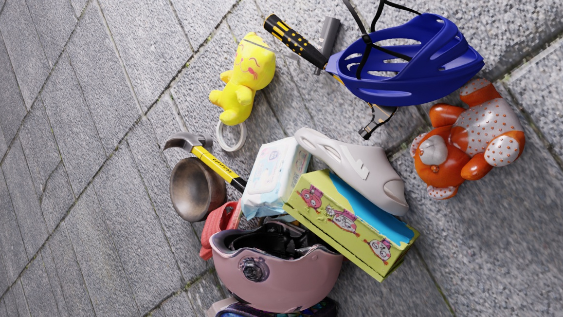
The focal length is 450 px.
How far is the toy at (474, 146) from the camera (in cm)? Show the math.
Edges: (415, 169), (513, 112)
Physical size across the view ≈ 17.8 cm
Apparent size = √((513 - 415)² + (169 - 112)²) = 113 px
Depth = focal length · physical size / apparent size = 450 · 17.8 / 113 = 70.9 cm
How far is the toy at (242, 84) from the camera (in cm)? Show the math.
Edges: (266, 43), (219, 120)
Physical size across the view ≈ 19.8 cm
Apparent size = √((266 - 219)² + (120 - 43)²) = 90 px
Depth = focal length · physical size / apparent size = 450 · 19.8 / 90 = 99.0 cm
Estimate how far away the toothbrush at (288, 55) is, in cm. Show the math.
Edges: (242, 39), (298, 58)
Physical size across the view ≈ 11.5 cm
Apparent size = √((298 - 242)² + (58 - 39)²) = 59 px
Depth = focal length · physical size / apparent size = 450 · 11.5 / 59 = 87.7 cm
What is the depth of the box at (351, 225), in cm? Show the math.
Edges: (295, 186), (403, 260)
Physical size across the view ≈ 23.5 cm
Apparent size = √((403 - 295)² + (260 - 186)²) = 131 px
Depth = focal length · physical size / apparent size = 450 · 23.5 / 131 = 80.7 cm
